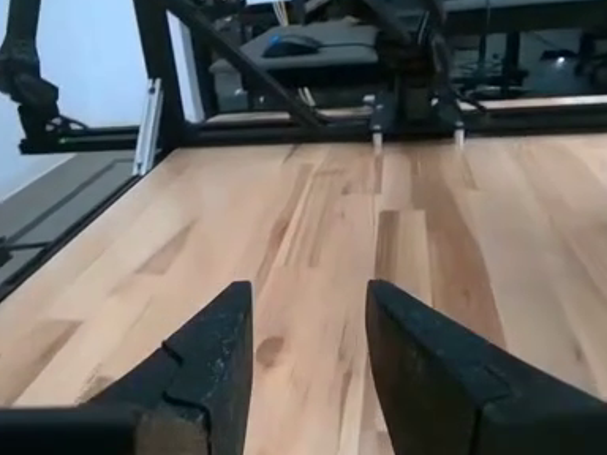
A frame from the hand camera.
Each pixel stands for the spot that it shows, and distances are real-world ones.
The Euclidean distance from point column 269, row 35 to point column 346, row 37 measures 17.8 cm.
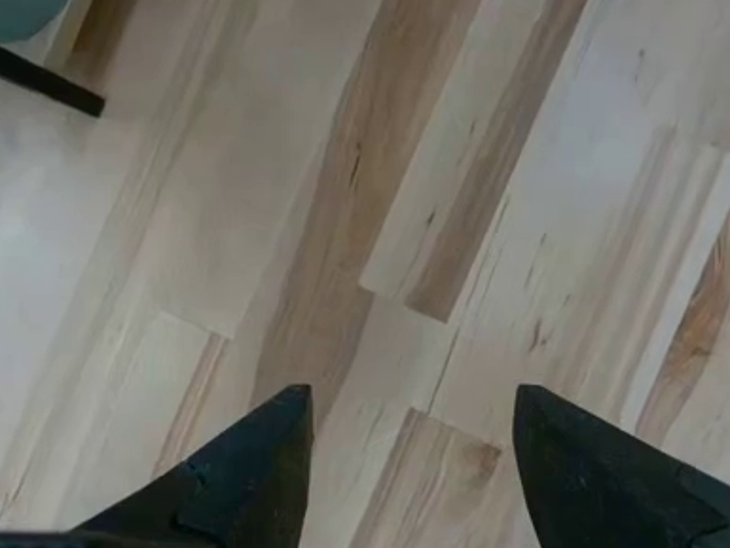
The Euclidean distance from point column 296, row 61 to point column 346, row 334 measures 13.3 cm.
